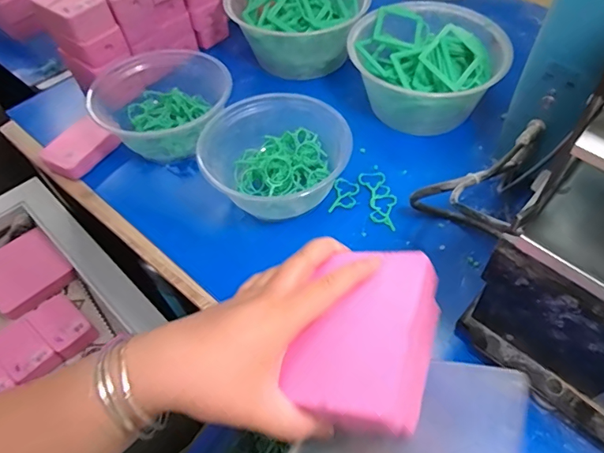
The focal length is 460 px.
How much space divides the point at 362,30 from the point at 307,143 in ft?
0.483

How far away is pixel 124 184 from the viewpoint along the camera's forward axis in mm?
498

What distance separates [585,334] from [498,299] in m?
0.062

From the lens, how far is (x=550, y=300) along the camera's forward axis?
0.864 feet

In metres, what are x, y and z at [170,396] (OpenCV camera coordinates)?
(-0.072, 0.094, 0.268)

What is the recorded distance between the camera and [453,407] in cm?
26.6

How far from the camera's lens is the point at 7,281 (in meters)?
0.665

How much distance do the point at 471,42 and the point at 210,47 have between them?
336mm

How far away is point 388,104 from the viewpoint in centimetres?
47.6

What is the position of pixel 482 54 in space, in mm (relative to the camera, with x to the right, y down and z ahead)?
(186, -179, 453)

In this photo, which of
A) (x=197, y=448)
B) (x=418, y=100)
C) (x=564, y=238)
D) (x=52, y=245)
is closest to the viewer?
(x=564, y=238)

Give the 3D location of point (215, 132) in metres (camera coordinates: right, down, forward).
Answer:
(-0.079, -0.089, 0.442)

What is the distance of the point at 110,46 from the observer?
0.502m

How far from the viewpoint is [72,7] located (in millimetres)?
467

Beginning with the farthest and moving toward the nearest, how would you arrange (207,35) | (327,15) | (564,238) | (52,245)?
(52,245), (207,35), (327,15), (564,238)

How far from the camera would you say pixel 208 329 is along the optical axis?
280 mm

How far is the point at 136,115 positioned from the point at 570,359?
0.462 metres

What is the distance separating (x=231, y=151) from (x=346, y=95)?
16.8cm

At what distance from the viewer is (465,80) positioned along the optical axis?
443 millimetres

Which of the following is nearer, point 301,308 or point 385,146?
point 301,308

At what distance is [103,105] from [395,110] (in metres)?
0.298

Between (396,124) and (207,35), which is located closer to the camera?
(396,124)

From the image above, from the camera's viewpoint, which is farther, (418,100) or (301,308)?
(418,100)
